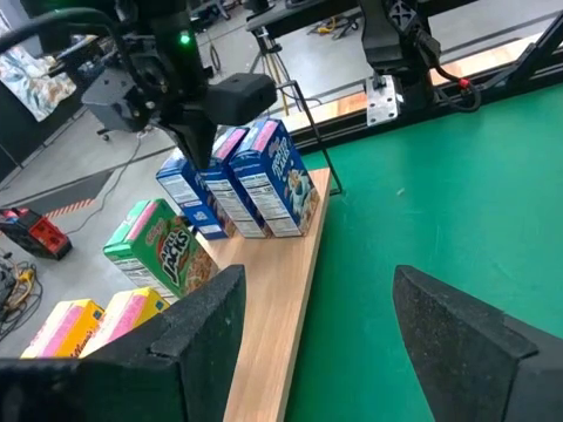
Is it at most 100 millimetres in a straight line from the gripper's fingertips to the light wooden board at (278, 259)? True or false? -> false
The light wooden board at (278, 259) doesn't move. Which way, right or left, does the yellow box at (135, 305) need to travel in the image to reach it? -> right
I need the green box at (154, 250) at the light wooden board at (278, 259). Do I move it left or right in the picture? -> right
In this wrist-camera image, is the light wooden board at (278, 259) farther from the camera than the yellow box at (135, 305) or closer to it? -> farther
